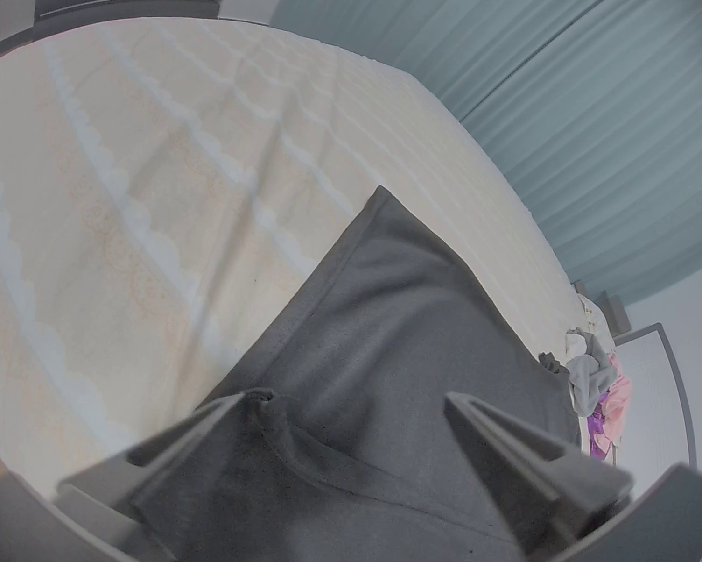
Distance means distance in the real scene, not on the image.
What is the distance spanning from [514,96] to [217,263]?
164.1 centimetres

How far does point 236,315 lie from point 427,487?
0.170 meters

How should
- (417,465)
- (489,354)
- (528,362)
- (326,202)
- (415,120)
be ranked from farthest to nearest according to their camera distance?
(415,120) > (528,362) > (489,354) > (326,202) > (417,465)

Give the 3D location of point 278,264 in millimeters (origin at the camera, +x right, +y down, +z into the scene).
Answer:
(-47, -11, 154)

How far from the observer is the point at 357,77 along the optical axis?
0.448 metres

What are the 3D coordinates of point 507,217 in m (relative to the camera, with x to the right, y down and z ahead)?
(0.441, -0.177, 0.600)

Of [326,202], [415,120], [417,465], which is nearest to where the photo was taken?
[417,465]

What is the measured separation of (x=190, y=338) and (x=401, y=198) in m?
0.258

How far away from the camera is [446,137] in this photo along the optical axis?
2.043 ft

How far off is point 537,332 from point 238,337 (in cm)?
48.9

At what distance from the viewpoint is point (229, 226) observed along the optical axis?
14.1 cm

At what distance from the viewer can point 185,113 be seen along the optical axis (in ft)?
0.502

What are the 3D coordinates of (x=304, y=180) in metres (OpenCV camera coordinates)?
(-0.041, -0.087, 0.199)

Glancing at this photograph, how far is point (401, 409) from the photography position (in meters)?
0.151

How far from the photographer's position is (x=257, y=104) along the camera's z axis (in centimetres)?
20.9

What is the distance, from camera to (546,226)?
1259 mm

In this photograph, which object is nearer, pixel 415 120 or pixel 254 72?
pixel 254 72

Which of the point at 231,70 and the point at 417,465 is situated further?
the point at 231,70

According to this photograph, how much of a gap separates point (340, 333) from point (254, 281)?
0.202ft

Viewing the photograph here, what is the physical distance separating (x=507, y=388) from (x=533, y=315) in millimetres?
252

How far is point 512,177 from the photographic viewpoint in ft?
4.020

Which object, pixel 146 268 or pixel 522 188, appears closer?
pixel 146 268

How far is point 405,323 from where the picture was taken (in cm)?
18.6
